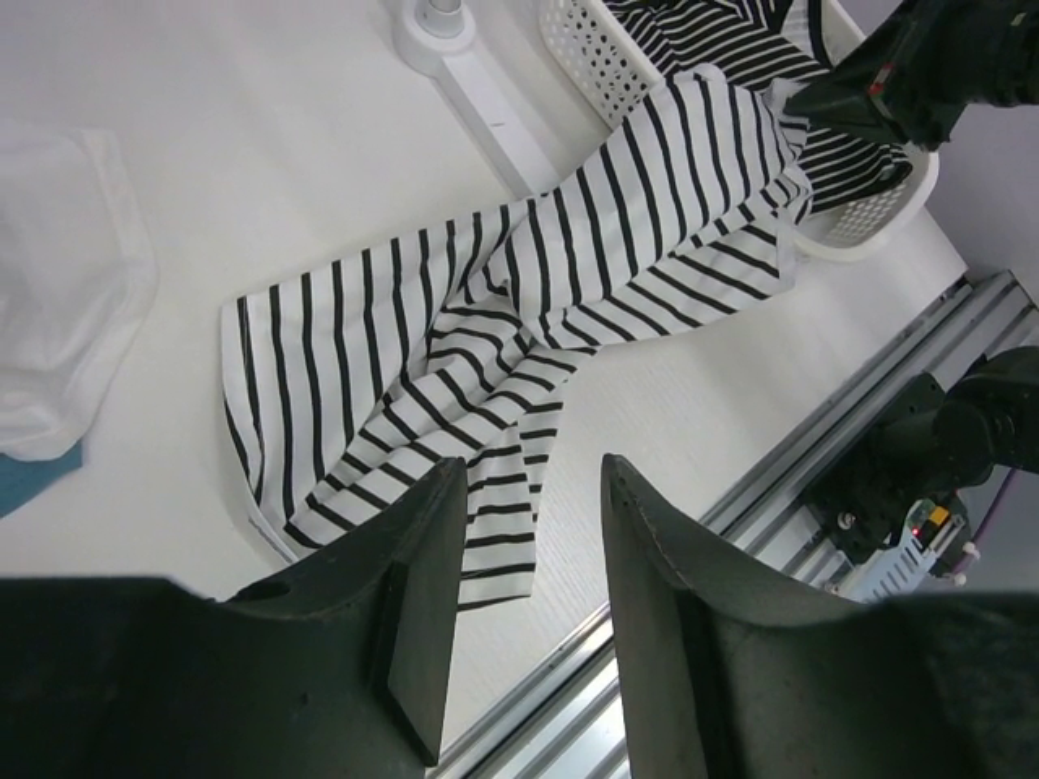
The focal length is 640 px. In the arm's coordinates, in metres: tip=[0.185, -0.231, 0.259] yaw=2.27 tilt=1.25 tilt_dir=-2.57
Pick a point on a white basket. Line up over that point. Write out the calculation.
White basket: pixel (596, 52)
Going straight down, the gripper lands at: (381, 561)
Gap right in the picture: about 0.116 m
Gap up in the picture: about 0.363 m
Picture right, in the arm's axes = (cos(yaw), sin(yaw)) = (cos(2.27), sin(2.27)) = (-0.644, 0.765)
Picture up, in the arm's axes = (-sin(yaw), cos(yaw)) = (-0.765, -0.644)
Move = gap right * picture right + gap up * picture up = 0.116 * (-0.644, 0.765) + 0.363 * (-0.765, -0.644) = (-0.352, -0.145) m
Goal = tip + move = (0.185, -0.231) + (-0.352, -0.145) = (-0.167, -0.376) m
Distance to move = sqrt((-0.352)^2 + (-0.145)^2) = 0.381 m
Already lined up (within 0.02 m)? 0.381 >= 0.02, so no
